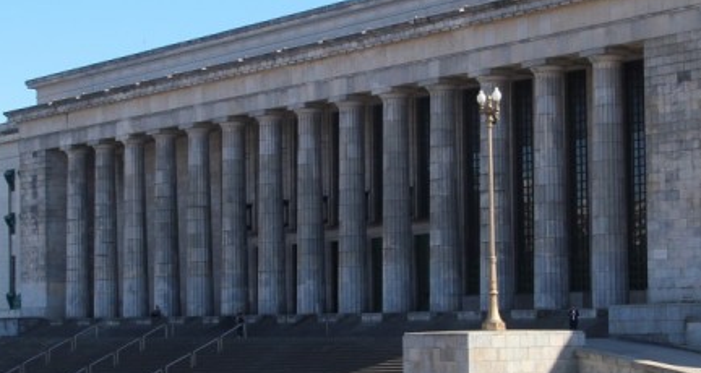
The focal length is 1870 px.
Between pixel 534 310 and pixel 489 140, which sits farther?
pixel 534 310

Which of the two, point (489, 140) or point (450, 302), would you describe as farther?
point (450, 302)

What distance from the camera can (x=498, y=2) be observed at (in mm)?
69276

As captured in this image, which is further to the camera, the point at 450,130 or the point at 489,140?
the point at 450,130

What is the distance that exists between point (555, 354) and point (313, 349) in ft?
49.8

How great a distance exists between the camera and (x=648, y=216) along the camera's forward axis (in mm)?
64238

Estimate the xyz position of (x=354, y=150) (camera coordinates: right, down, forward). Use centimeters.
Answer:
(17, -154, 7878)

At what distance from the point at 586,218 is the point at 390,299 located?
32.5 ft

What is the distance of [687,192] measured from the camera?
205 ft

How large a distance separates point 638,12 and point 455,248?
13.4 metres

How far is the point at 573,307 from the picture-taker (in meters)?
68.6

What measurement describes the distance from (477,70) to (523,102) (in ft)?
8.82

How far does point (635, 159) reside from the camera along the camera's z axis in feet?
222

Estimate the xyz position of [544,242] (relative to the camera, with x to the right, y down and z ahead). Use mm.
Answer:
(7090, 2047, 68792)

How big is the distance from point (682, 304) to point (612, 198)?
5.75m

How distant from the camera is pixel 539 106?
6909 cm

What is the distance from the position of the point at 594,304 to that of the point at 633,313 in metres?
4.07

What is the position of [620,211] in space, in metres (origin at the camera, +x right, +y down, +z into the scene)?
(9.50, 0.88, 66.27)

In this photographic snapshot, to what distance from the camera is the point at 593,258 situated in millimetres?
66621

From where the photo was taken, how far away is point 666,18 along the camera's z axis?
63.4 m

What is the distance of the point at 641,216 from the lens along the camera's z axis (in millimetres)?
67066
